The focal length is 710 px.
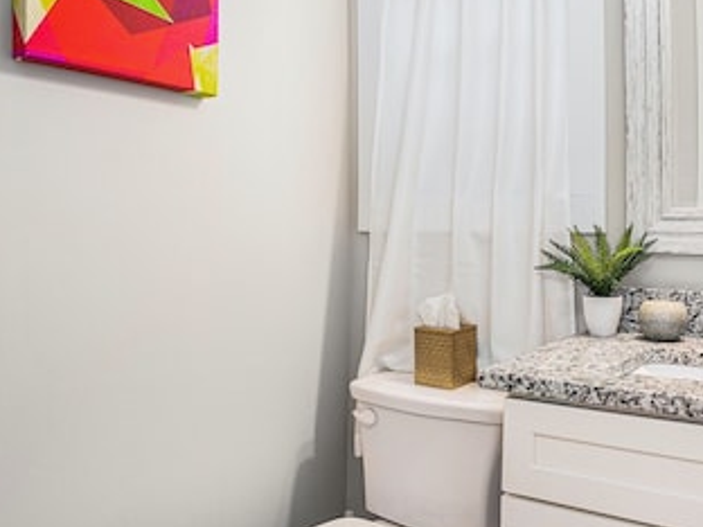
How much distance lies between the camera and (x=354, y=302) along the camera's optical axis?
2.26 meters

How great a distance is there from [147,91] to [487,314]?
1022 mm

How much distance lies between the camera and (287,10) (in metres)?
2.00

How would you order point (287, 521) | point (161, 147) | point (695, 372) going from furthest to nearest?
point (287, 521)
point (161, 147)
point (695, 372)

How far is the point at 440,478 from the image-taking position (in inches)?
64.4

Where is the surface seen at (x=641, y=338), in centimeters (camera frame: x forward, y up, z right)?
(161, -18, 68)

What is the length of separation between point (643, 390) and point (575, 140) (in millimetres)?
804

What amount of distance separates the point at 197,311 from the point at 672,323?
3.69ft

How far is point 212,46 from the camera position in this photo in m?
1.74

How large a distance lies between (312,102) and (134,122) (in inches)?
23.6

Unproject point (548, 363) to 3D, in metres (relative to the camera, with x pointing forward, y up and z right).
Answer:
(1.37, -0.20, 0.39)

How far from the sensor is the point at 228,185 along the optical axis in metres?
1.85

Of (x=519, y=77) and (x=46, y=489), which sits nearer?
(x=46, y=489)

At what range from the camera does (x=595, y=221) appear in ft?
5.72

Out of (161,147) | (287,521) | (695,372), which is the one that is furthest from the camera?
(287,521)

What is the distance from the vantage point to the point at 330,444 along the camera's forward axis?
2.19 meters

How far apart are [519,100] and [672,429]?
1.01 meters

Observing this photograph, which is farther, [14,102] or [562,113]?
[562,113]

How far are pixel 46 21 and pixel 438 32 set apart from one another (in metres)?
1.03

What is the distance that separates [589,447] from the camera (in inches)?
48.3

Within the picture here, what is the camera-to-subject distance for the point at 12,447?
1469mm

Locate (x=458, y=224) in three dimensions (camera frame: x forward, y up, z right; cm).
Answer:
(196, 11, 30)

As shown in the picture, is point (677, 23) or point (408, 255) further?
point (408, 255)
